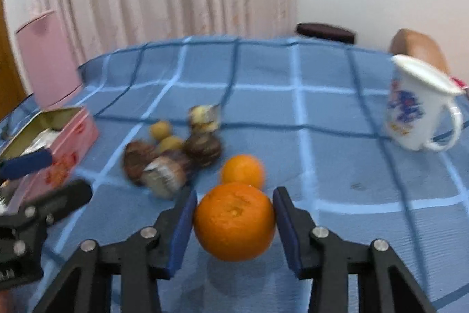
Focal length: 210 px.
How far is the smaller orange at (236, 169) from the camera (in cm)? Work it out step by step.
Physical size: about 3.5 cm
Opposite edges: (221, 167), (265, 173)
Size in pixels = sqrt((265 - 221)^2 + (173 - 167)^2) = 44 px
Depth = focal length * physical size / size in pixels = 210 * 3.5 / 44 = 16.7 cm
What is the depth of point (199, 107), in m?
0.230
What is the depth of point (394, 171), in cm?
17.5
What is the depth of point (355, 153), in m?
0.200
